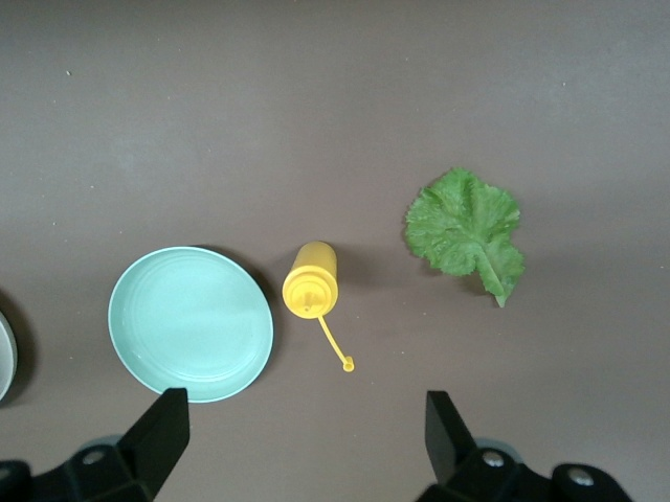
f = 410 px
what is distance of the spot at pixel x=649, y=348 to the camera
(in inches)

19.4 in

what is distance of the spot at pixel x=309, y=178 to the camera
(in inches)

18.2 in

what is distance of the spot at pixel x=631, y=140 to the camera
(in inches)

17.4 in

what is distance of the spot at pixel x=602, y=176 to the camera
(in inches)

17.8 in

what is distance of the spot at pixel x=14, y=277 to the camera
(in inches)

19.7 in

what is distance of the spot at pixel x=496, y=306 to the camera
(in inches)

19.2 in

